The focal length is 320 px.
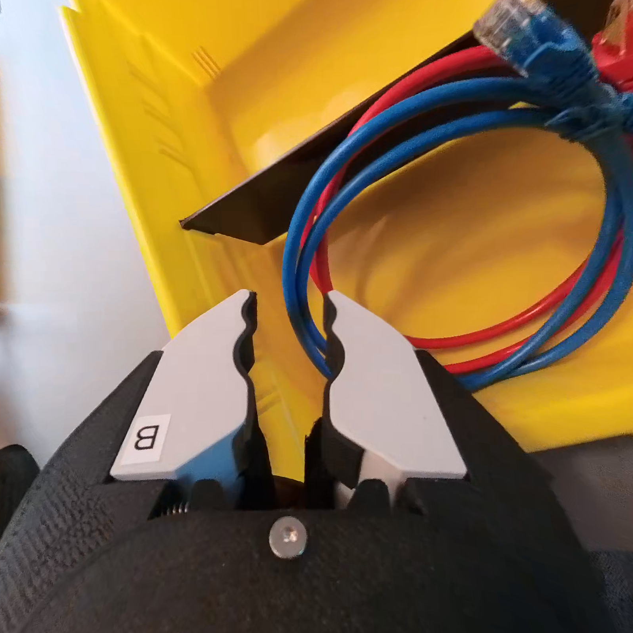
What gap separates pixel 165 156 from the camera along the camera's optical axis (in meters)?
0.160

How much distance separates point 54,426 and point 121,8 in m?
0.363

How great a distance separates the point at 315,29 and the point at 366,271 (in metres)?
0.157

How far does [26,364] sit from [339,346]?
15.66 inches

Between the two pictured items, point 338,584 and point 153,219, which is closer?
point 338,584

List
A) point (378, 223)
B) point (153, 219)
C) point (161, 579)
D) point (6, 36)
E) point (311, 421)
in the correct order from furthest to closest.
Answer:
1. point (6, 36)
2. point (378, 223)
3. point (311, 421)
4. point (153, 219)
5. point (161, 579)

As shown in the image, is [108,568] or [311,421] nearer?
[108,568]

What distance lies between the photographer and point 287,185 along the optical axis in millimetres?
151

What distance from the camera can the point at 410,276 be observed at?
0.194 m

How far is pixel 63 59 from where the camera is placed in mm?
283

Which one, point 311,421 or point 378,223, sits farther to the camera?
point 378,223

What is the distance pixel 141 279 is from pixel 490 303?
262 mm

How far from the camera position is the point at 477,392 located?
0.178 meters

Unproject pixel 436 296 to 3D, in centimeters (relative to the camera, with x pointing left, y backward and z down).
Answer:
(-6.8, -19.0, -1.1)

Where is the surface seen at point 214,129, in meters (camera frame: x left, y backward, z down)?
(0.072, -0.216, -0.130)

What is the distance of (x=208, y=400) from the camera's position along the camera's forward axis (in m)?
0.076

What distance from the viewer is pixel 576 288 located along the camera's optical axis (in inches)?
6.05

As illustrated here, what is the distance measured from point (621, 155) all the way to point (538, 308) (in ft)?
0.237

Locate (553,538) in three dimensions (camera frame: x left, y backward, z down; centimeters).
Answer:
(-3.9, -5.6, 3.7)

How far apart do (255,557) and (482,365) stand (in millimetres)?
165

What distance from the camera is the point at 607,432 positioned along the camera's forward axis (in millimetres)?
129

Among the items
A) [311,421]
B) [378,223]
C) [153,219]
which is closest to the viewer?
[153,219]

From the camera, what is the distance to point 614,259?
14.6cm
